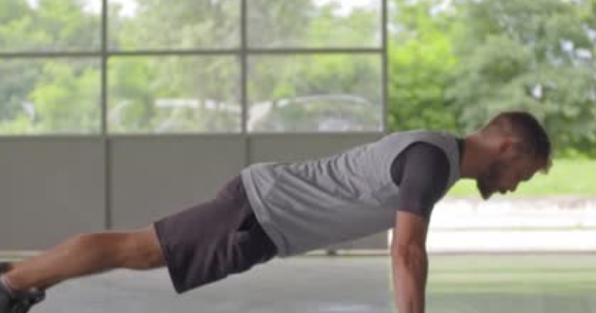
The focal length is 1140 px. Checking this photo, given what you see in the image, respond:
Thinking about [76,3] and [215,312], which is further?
[76,3]

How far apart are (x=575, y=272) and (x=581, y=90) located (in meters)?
21.9

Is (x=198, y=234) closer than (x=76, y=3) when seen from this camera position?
Yes

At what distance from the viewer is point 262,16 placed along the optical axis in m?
12.7

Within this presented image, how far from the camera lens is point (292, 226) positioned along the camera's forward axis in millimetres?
3290

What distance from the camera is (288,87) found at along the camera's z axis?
1266 centimetres

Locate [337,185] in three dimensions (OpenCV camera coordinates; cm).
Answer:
(12, 8, 329)

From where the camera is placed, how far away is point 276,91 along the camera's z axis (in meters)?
12.7

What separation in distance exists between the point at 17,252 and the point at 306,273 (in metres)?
5.46

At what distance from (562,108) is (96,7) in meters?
19.1

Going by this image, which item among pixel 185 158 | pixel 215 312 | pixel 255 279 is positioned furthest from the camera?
pixel 185 158

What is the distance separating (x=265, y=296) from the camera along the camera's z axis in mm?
6015

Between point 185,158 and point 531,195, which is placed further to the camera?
point 531,195

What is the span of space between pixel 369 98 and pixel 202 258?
31.0 ft

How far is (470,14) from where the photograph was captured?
32076mm

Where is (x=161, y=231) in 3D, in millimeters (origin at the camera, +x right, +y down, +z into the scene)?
(-387, 212, 3230)

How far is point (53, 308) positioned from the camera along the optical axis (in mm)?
5194

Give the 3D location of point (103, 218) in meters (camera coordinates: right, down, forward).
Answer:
(-2.20, 0.70, 12.86)

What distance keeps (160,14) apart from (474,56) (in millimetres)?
19601

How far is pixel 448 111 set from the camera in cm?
3198

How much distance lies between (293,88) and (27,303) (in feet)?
30.8

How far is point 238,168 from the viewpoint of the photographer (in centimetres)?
1270

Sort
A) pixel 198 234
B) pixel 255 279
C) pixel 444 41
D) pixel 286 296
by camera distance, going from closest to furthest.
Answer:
pixel 198 234 → pixel 286 296 → pixel 255 279 → pixel 444 41
